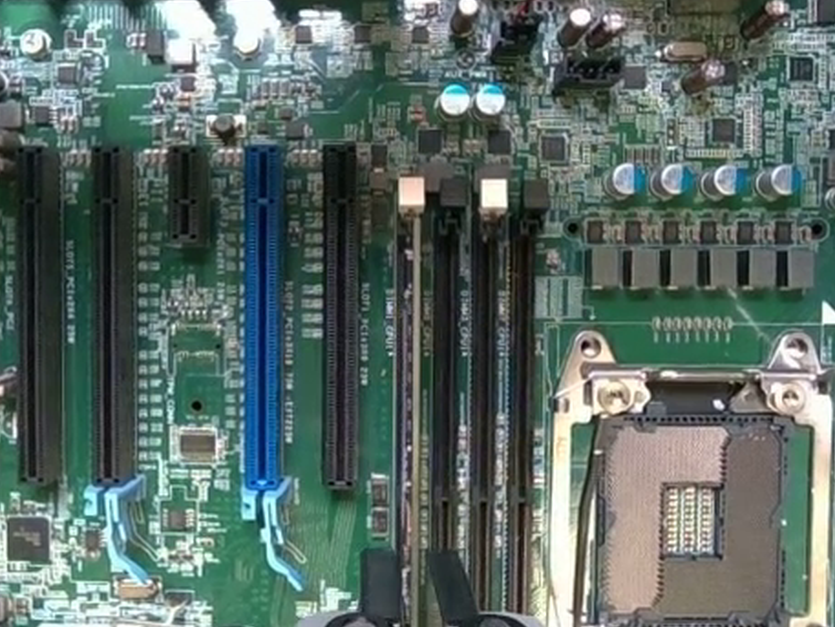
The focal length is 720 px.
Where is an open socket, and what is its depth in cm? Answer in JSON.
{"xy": [686, 514], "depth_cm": 19.5}
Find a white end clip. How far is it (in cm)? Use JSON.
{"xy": [413, 194], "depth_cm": 17.7}
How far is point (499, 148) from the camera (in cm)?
19.5
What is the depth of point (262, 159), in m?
0.19
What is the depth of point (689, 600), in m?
0.20
